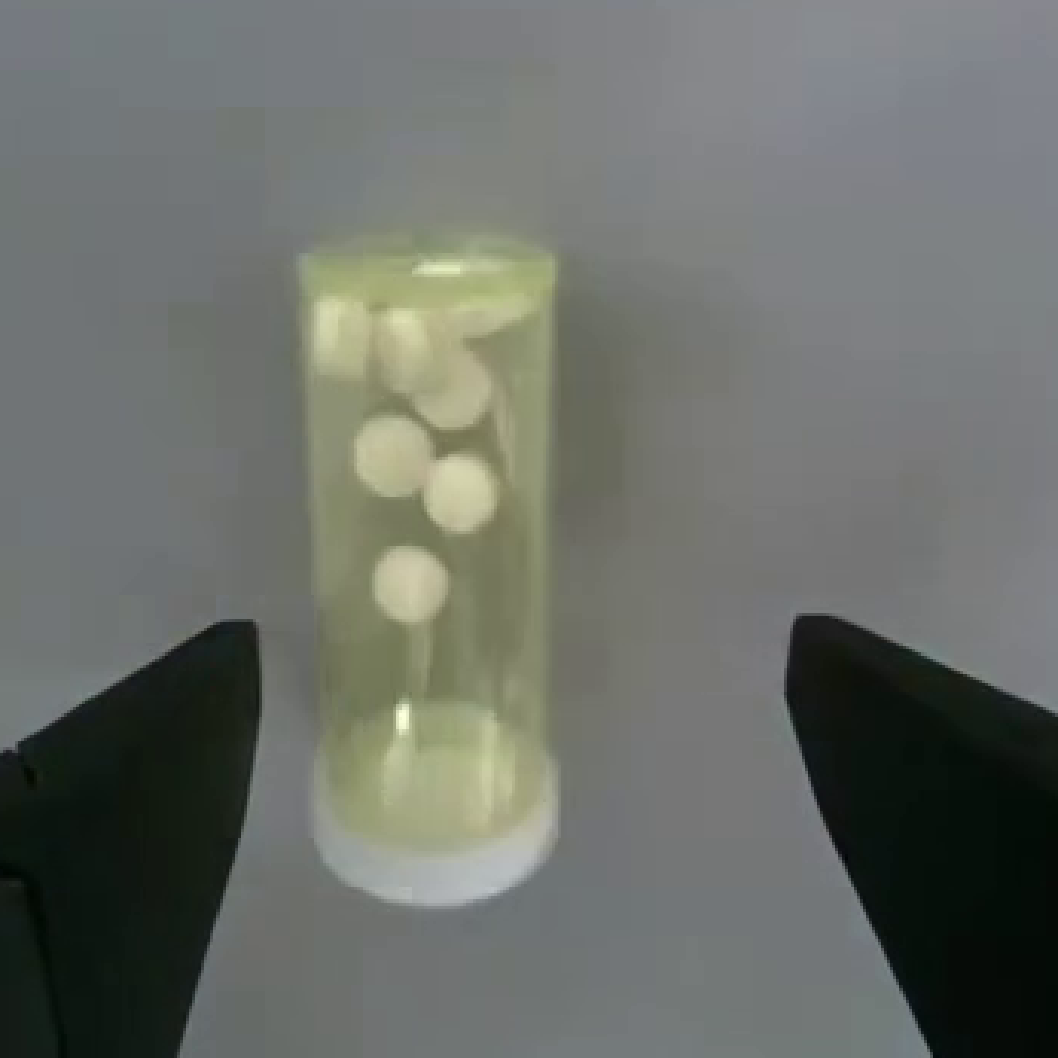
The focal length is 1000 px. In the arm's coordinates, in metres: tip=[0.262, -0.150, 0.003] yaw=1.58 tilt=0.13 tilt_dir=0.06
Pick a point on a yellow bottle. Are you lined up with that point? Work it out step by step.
Yellow bottle: at (434, 556)
Where the gripper would land: (552, 674)
Error right in the picture ≈ -0.013 m
Error up in the picture ≈ 0.016 m
Picture right, in the arm's axes = (cos(yaw), sin(yaw)) = (cos(1.58), sin(1.58)) = (-0.009, 1.000)
Picture up, in the arm's axes = (-sin(yaw), cos(yaw)) = (-1.000, -0.009)
Move = error right · picture right + error up · picture up = -0.013 · (-0.009, 1.000) + 0.016 · (-1.000, -0.009) = (-0.016, -0.013) m
New position = tip + move = (0.262, -0.150) + (-0.016, -0.013) = (0.246, -0.163) m
Distance to move = √((-0.016)² + (-0.013)²) = 0.021 m
Lined up (within 0.02 m)? 0.021 ≥ 0.02, so no
